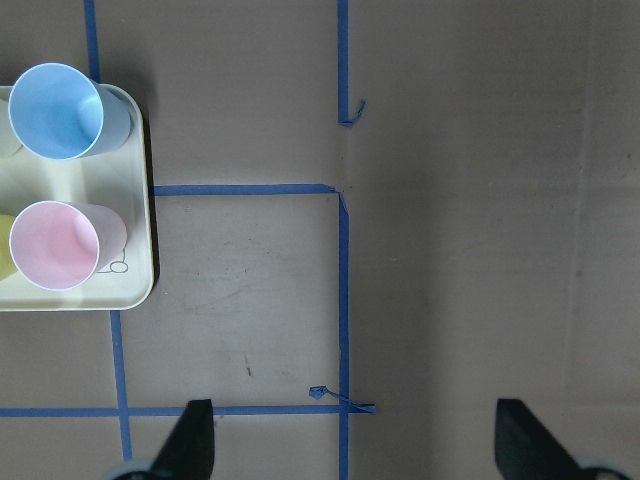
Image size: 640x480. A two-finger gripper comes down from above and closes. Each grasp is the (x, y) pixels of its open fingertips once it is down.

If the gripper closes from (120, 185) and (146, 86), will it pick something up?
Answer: No

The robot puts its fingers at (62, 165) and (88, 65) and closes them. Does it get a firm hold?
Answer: Yes

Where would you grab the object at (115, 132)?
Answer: [[69, 167], [80, 63]]

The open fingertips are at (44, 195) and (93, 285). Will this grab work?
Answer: Yes

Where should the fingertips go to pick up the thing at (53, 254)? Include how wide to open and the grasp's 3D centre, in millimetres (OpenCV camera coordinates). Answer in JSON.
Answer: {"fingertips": [[53, 192], [90, 287]], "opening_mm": 90, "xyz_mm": [-225, -1, 416]}

